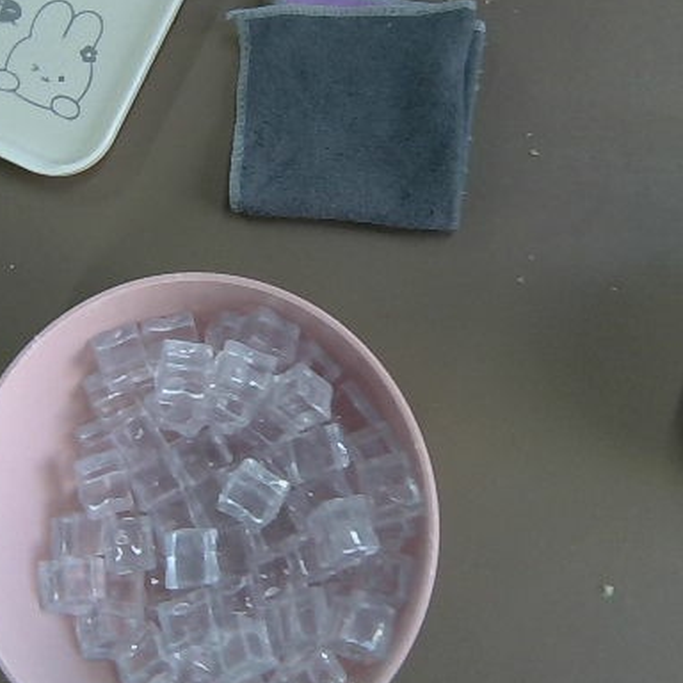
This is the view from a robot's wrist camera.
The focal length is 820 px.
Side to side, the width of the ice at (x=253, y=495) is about 2.7 cm.
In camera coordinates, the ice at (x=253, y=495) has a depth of 36.7 cm.
